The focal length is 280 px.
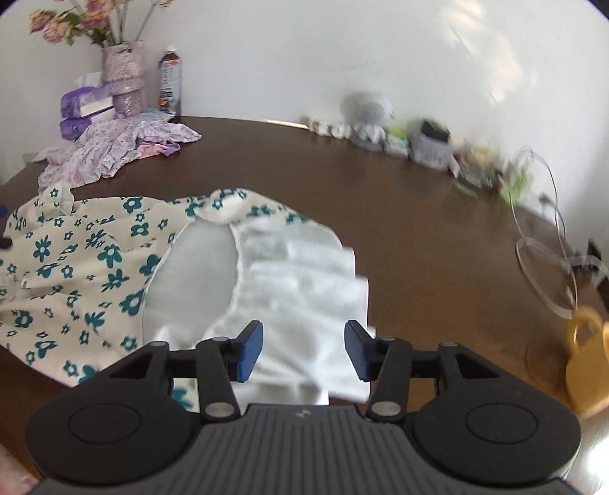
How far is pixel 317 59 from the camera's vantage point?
0.56 meters

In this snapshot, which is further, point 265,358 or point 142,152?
point 142,152

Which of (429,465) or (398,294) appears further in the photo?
(398,294)

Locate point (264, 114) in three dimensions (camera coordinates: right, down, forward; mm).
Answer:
(-104, -374, 668)

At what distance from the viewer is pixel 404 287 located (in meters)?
0.31

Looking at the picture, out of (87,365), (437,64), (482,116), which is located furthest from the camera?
(482,116)

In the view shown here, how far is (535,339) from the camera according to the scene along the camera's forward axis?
0.27 metres

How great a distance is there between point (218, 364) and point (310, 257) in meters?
0.23

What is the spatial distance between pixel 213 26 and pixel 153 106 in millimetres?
283

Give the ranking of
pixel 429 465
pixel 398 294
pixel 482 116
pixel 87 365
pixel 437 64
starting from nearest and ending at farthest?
1. pixel 429 465
2. pixel 87 365
3. pixel 398 294
4. pixel 437 64
5. pixel 482 116

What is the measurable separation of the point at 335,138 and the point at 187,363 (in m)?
0.66

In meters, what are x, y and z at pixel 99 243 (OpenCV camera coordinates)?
(-0.247, -0.018, 0.278)

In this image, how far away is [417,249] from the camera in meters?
0.36

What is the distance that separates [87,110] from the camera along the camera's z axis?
0.45 meters

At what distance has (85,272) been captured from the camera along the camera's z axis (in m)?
0.25

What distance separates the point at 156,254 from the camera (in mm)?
283

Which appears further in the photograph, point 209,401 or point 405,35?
point 405,35

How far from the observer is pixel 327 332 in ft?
0.76

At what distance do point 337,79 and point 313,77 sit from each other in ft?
0.19

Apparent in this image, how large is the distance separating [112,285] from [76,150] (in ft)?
1.18

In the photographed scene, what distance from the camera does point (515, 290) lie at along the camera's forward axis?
0.33 m

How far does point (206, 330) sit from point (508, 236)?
526 mm

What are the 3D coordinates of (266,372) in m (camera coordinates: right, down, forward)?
(-0.029, 0.088, 0.205)
